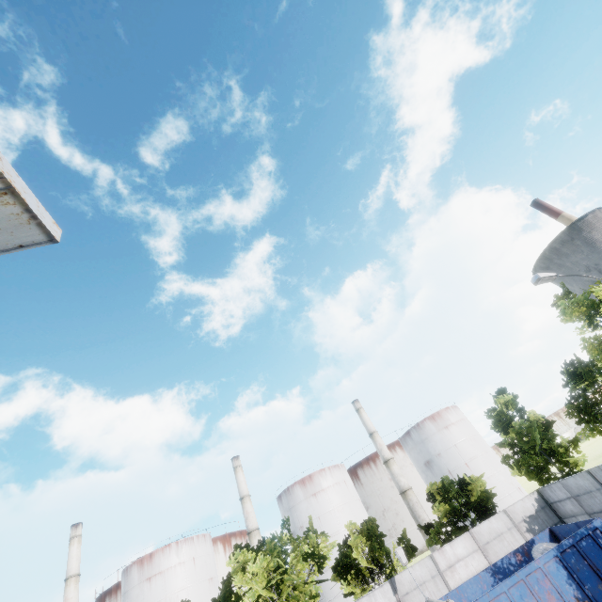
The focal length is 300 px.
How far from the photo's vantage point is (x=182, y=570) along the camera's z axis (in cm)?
4269

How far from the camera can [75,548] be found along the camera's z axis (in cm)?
4431

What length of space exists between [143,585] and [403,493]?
38929mm

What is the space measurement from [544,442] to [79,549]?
61610mm

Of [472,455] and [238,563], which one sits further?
[472,455]

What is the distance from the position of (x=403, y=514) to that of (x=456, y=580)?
69184 millimetres

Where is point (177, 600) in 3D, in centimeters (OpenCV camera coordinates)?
(-1657, 4012, 4031)

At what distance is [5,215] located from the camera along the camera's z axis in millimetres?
2084

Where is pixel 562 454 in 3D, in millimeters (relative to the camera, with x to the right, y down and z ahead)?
(18523, 10913, 21359)

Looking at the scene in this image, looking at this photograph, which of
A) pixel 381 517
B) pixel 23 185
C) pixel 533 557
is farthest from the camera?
pixel 381 517

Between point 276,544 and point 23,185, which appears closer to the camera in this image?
point 23,185

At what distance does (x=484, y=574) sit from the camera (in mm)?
16188

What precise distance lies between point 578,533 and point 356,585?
13.4m

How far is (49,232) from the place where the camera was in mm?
2246

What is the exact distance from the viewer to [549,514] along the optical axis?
19938mm

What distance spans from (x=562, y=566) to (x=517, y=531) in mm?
7620

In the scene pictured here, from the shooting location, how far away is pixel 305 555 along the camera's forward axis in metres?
21.7

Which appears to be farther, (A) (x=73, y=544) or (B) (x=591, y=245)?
(B) (x=591, y=245)

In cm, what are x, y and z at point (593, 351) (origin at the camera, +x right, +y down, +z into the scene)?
(1496, 258, 1542)

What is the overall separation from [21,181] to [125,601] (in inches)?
2436

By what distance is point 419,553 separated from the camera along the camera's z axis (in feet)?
229

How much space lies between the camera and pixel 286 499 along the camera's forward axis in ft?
159

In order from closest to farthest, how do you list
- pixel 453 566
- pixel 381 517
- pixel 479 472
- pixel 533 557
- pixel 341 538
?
pixel 533 557
pixel 453 566
pixel 341 538
pixel 479 472
pixel 381 517
